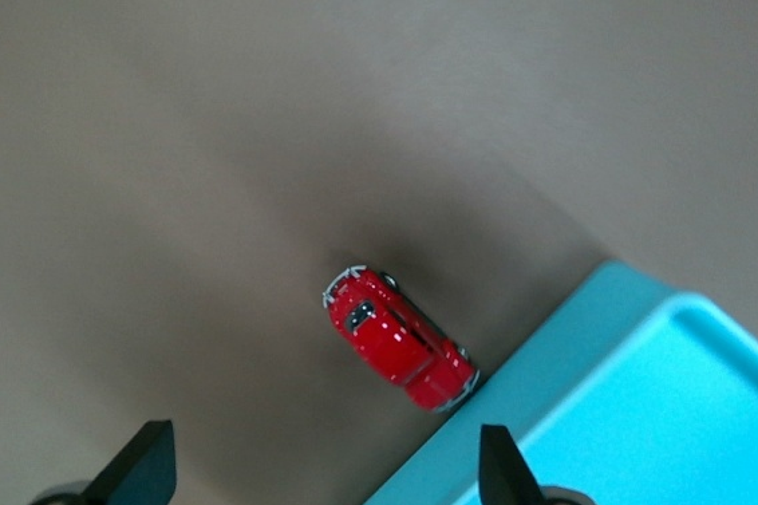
Q: What's the real length of the red beetle toy @ (x=387, y=330), longest dimension? Roughly is fine.
A: Around 11 centimetres.
Q: what is distance of the red beetle toy @ (x=387, y=330) to the camera
Roughly is fine.
A: Around 31 centimetres.
